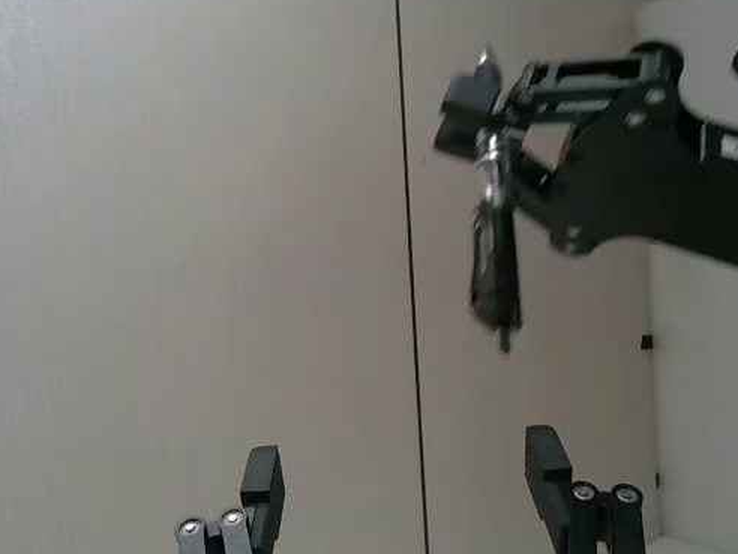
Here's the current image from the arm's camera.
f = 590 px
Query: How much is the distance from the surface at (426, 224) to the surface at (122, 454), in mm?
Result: 307
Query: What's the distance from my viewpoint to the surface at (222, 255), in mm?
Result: 420
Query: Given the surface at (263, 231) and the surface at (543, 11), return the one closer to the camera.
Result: surface at (263, 231)
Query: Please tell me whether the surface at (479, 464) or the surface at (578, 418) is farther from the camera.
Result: surface at (578, 418)
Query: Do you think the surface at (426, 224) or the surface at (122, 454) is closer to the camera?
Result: surface at (122, 454)
